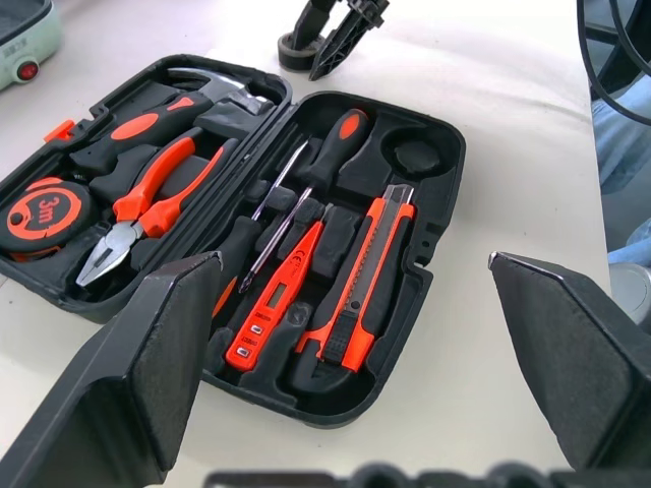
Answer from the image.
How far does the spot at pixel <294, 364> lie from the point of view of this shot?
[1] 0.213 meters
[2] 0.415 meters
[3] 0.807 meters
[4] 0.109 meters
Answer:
1
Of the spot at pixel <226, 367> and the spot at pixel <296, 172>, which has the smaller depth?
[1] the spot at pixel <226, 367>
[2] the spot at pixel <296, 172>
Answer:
1
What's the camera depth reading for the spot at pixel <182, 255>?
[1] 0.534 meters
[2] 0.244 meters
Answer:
2
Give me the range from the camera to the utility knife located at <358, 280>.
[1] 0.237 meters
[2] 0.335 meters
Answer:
1
